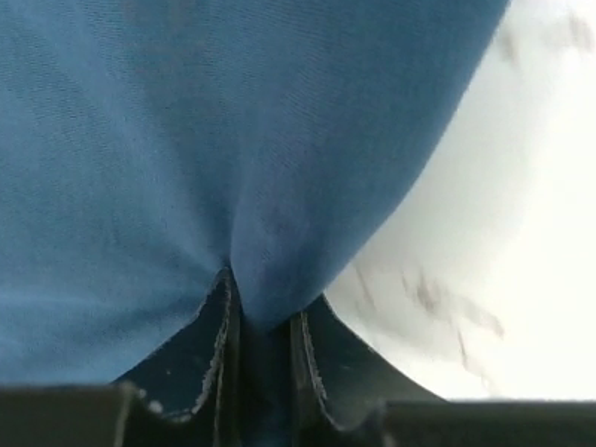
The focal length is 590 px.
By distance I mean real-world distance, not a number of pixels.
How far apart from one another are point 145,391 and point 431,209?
80 millimetres

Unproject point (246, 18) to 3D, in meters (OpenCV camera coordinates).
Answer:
(-0.010, -0.041, 0.115)

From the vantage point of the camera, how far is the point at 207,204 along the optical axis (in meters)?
0.136

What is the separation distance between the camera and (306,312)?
0.112m

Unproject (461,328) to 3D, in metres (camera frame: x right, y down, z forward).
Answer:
(0.039, 0.025, 0.144)

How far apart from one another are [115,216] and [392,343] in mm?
80

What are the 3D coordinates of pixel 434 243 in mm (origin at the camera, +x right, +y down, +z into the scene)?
(31, 5, 137)

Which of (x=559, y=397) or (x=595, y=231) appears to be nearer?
(x=559, y=397)

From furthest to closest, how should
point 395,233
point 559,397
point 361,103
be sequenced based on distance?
point 395,233
point 361,103
point 559,397

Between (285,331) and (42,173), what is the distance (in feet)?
0.282

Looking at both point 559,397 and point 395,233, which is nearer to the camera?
point 559,397

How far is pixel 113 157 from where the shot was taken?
0.481ft

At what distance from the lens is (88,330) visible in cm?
17.3

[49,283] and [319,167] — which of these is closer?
[319,167]

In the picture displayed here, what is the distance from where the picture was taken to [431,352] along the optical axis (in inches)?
5.93

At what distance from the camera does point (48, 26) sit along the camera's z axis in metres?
0.136

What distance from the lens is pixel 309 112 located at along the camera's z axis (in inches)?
4.45

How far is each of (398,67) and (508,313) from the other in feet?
0.210

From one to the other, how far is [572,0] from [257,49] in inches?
2.31

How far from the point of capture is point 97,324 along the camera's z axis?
0.171 meters

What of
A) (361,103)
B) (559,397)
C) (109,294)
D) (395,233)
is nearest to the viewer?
(559,397)

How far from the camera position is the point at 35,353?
0.610 ft

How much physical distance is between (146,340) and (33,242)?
0.142 ft
